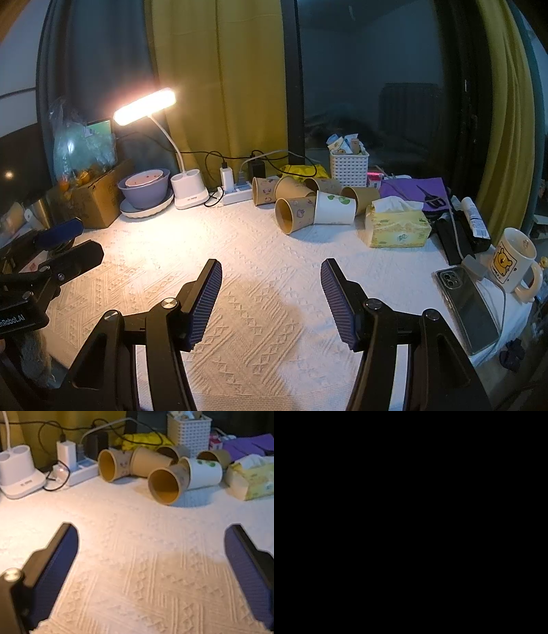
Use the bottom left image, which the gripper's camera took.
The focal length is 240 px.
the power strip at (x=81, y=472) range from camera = 52.0 cm
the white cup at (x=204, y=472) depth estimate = 47.5 cm
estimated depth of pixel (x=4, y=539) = 35.9 cm
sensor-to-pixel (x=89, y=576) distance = 32.2 cm
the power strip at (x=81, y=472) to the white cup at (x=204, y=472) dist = 27.0 cm
